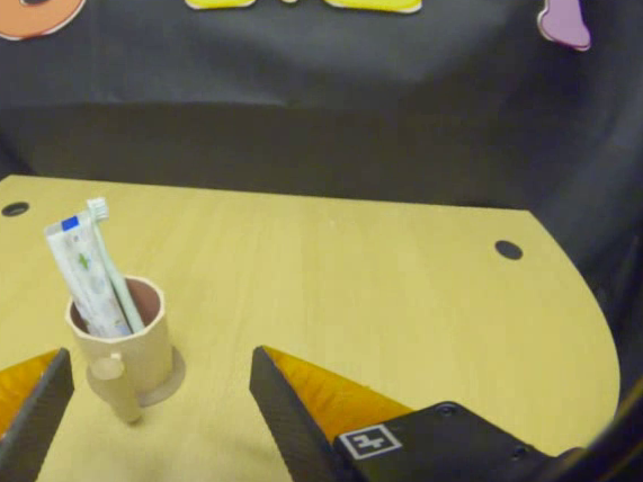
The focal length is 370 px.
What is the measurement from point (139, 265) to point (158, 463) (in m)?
0.287

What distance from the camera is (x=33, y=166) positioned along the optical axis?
53.3 cm

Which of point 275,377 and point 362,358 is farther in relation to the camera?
point 362,358

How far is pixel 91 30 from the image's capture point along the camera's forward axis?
39.2cm

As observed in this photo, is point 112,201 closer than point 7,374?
No

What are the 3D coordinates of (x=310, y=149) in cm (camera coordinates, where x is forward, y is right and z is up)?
(54.9, -1.3, 15.9)

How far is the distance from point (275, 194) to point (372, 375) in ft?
1.281

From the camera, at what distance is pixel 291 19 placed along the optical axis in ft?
1.383

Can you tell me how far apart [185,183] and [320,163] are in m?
0.239

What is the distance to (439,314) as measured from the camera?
425 mm

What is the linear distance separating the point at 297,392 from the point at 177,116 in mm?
517

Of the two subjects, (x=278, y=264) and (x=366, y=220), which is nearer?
(x=278, y=264)

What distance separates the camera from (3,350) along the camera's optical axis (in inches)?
9.83

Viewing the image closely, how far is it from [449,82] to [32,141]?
754 mm

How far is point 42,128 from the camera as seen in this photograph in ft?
1.574

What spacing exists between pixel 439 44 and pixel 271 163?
35.1 cm

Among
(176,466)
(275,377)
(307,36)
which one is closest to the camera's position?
(275,377)

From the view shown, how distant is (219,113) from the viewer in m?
0.500

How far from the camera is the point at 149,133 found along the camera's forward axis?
1.691ft

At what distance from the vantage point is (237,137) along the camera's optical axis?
1.743ft

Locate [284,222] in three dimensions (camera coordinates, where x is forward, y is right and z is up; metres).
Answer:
(0.547, -0.057, 0.032)

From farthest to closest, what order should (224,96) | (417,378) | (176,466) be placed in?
1. (224,96)
2. (417,378)
3. (176,466)

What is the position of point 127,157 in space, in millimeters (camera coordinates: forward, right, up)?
(542, -330, 166)
